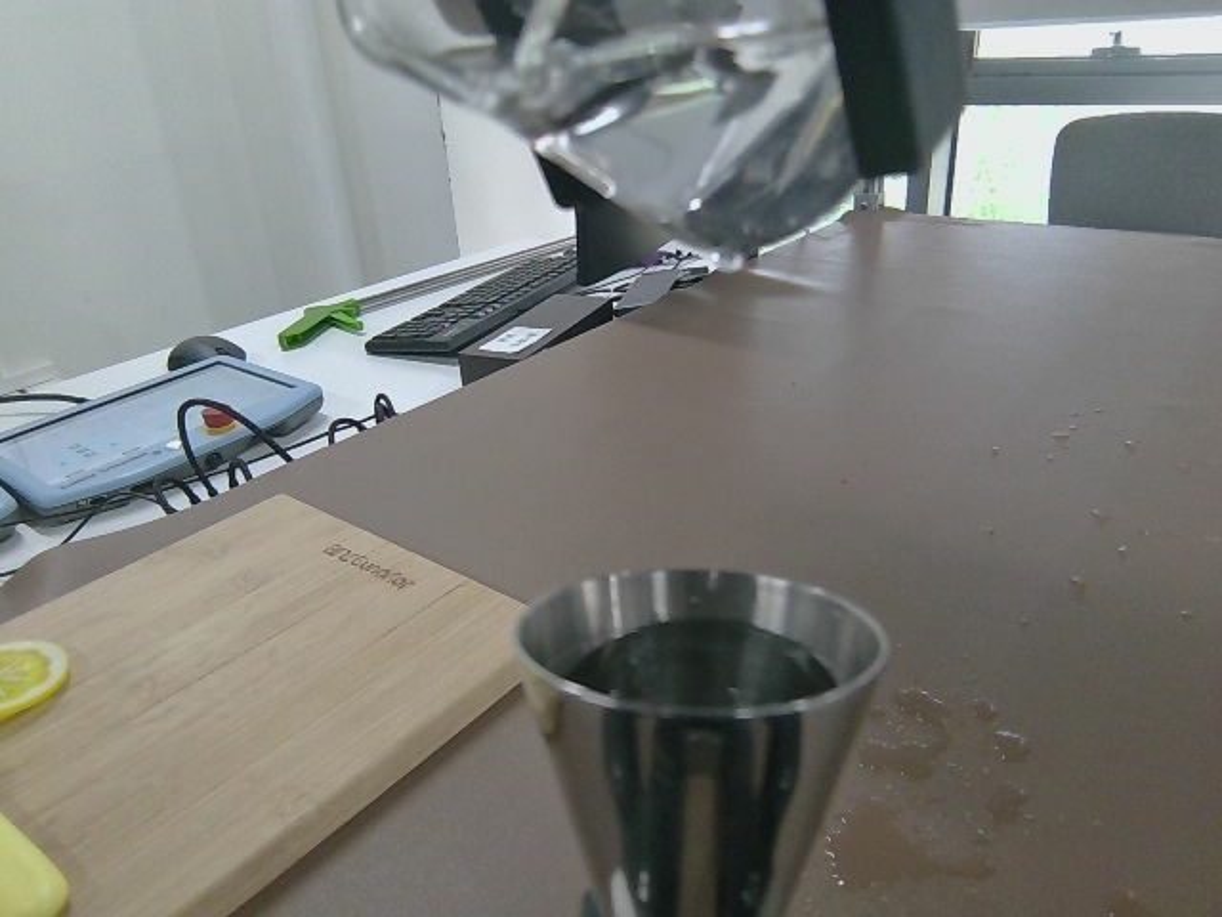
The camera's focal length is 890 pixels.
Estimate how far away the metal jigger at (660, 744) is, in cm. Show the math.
Actual size ≈ 3.7 cm
Edge pixels: (547, 744), (848, 744)
Size in the image = 848 − 547 = 301 px
Depth = focal length × actual size ÷ size in the image = 890 × 3.7 ÷ 301 = 10.9 cm
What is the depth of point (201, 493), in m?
0.78
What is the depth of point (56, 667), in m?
0.41
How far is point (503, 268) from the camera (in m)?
1.54
